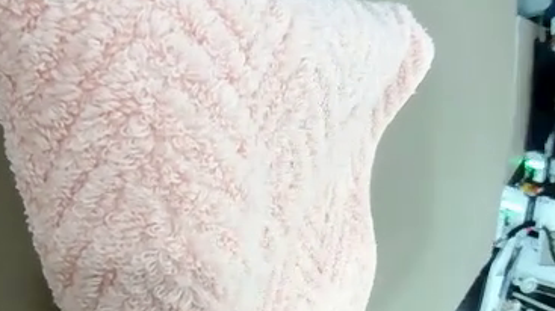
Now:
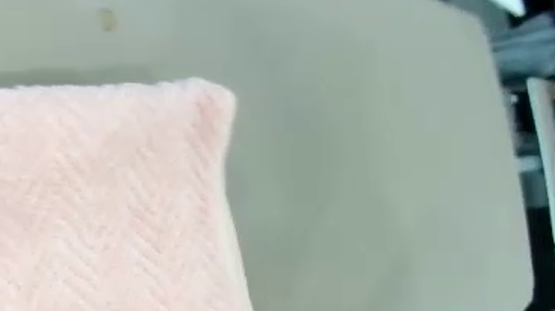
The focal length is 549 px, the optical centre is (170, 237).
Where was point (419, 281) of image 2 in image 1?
[430, 246]
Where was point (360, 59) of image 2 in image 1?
out of view
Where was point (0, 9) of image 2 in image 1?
out of view
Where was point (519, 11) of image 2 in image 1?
out of view
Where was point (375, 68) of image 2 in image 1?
out of view
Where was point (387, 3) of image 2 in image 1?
out of view
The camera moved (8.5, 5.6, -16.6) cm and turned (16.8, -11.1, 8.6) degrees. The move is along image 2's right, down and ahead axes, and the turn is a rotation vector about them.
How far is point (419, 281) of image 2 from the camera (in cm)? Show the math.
Same point in image 1: (430, 246)
Lens distortion: too large to triangulate
Depth ~ 64.1 cm
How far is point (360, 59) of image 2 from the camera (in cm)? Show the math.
Same point in image 1: out of view, so can't triangulate
Depth ~ 60.0 cm
